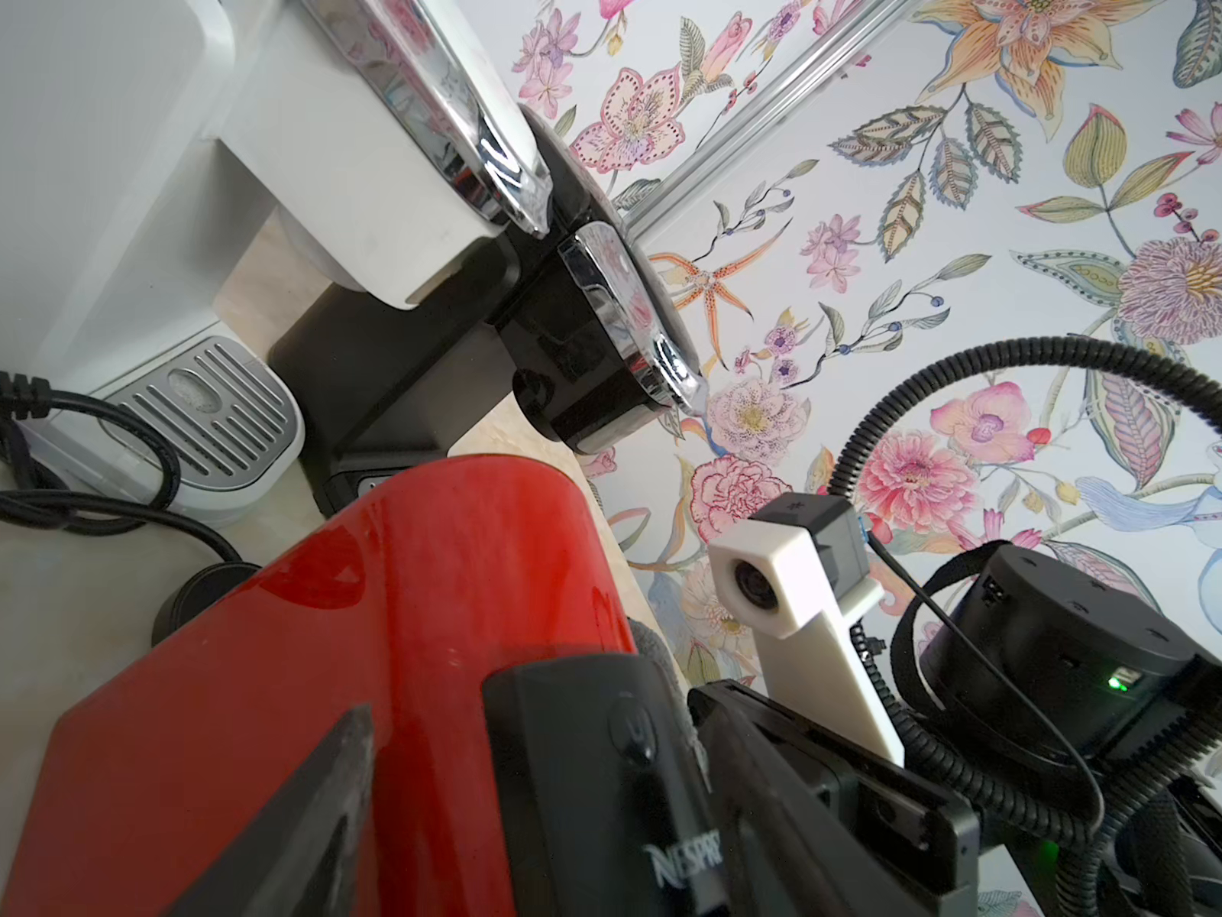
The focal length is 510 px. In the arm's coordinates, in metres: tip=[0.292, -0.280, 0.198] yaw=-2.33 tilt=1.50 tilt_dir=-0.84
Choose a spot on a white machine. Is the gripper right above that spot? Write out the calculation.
White machine: at (64, 157)
Where the gripper would land: (544, 737)
Error right in the picture ~ -0.161 m
Error up in the picture ~ 0.137 m
Picture right, in the arm's axes = (cos(yaw), sin(yaw)) = (cos(-2.33), sin(-2.33)) = (-0.688, -0.725)
Picture up, in the arm's axes = (-sin(yaw), cos(yaw)) = (0.725, -0.688)
Move = error right * picture right + error up * picture up = -0.161 * (-0.688, -0.725) + 0.137 * (0.725, -0.688) = (0.210, 0.022) m
New position = tip + move = (0.292, -0.280) + (0.210, 0.022) = (0.502, -0.258) m
Distance to move = sqrt(0.210**2 + 0.022**2) = 0.211 m
Lined up (within 0.02 m)? 0.211 >= 0.02, so no
